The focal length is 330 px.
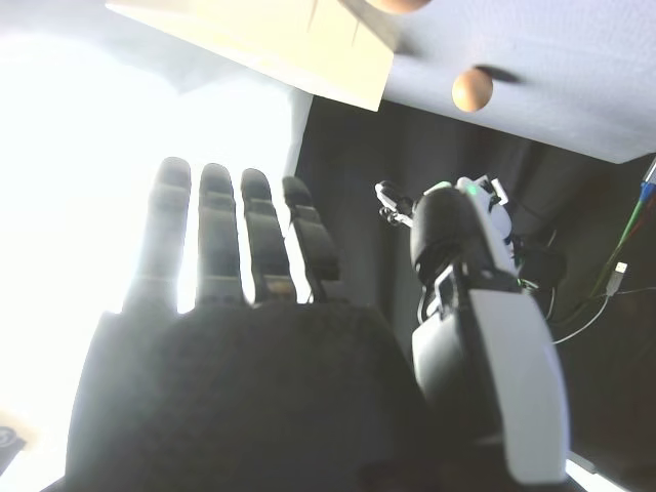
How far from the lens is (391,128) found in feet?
2.907

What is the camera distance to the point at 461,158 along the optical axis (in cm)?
85.6

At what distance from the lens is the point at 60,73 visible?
1.138 feet

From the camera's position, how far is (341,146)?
919 mm

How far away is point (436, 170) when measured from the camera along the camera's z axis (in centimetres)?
87.8

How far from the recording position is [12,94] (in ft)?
1.051

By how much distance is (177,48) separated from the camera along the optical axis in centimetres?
45.0

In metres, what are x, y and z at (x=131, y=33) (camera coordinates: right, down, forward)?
(-0.248, -0.290, 0.389)

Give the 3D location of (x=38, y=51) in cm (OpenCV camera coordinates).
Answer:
(-31.1, -22.7, 32.2)

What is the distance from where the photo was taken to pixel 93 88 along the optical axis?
15.03 inches

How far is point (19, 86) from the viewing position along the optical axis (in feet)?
1.058

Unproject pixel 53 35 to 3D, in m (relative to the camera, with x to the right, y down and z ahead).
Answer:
(-0.298, -0.247, 0.326)
